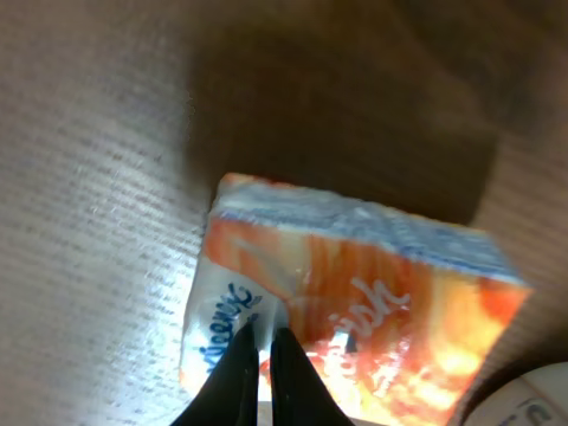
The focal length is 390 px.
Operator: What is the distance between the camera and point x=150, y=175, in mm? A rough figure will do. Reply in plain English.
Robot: 99 mm or so.
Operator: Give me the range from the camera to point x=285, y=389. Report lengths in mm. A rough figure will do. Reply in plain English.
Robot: It's about 66 mm away.
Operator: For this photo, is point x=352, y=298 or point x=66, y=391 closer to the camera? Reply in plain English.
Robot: Point x=352, y=298 is nearer the lens.
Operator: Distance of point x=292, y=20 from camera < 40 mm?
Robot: Nope.
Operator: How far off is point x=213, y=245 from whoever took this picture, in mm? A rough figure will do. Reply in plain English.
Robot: About 87 mm from the camera.
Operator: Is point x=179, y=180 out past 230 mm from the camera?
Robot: Nope.
